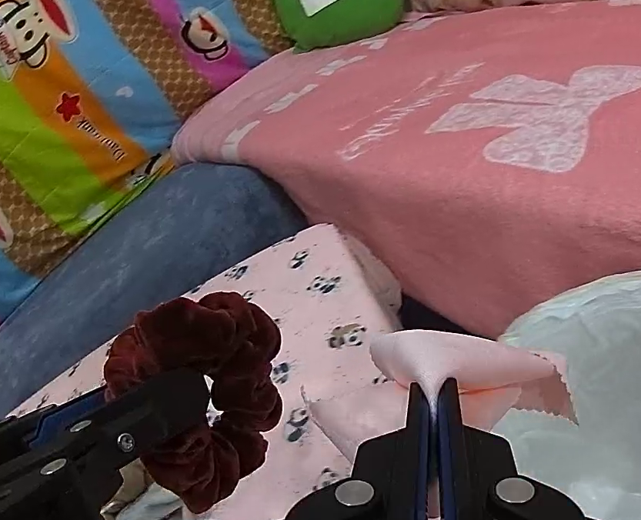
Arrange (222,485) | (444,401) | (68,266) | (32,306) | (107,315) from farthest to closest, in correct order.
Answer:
(68,266) → (32,306) → (107,315) → (222,485) → (444,401)

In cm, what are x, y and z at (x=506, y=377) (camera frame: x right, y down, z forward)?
(5.4, 3.5, 13.1)

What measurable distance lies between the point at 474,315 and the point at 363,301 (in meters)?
0.18

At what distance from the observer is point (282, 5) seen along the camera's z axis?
1196 millimetres

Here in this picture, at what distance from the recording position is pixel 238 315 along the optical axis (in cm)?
16.2

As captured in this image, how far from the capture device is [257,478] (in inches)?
13.33

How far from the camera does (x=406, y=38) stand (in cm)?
97.3

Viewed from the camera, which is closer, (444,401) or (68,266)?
(444,401)

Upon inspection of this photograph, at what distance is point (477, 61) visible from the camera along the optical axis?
692mm

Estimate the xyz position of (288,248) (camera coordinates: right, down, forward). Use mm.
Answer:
(-39, -14, 580)

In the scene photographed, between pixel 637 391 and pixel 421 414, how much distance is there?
1.195ft

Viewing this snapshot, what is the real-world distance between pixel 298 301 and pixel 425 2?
100.8cm

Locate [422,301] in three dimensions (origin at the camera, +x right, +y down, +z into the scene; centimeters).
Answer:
(13.9, 5.8, 64.4)

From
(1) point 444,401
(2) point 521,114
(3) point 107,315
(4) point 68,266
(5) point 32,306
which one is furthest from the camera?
(4) point 68,266

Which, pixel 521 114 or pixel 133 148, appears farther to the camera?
pixel 133 148

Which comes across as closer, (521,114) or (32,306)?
(521,114)

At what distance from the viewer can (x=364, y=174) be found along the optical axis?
57.4 cm

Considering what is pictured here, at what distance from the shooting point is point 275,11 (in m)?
1.22

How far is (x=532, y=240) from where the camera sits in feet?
1.34

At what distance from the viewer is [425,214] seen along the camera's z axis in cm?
51.8

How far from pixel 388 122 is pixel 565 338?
398 mm

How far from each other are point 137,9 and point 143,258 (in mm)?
606

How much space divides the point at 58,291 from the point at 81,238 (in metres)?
0.18
